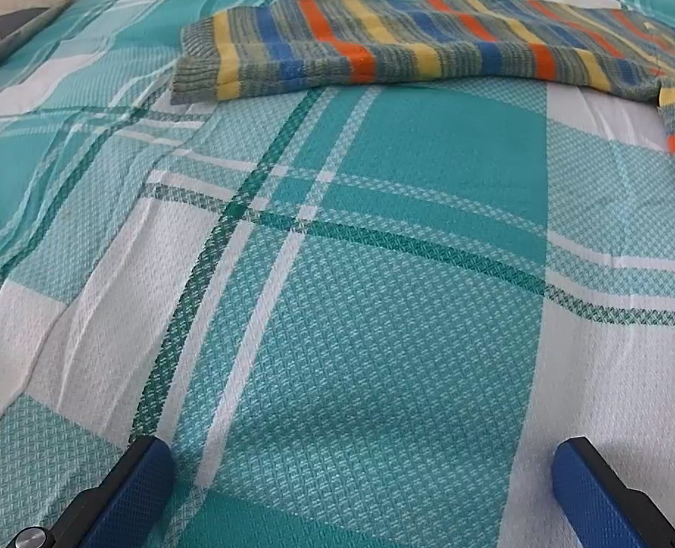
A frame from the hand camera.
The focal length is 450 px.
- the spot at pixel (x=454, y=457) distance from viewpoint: 8.6 cm
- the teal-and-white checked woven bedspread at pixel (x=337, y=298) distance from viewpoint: 11.2 cm
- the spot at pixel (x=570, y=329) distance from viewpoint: 10.3 cm
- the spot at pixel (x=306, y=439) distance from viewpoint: 9.0 cm
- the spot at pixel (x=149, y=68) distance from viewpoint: 20.7 cm
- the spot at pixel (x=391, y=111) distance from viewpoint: 16.4 cm
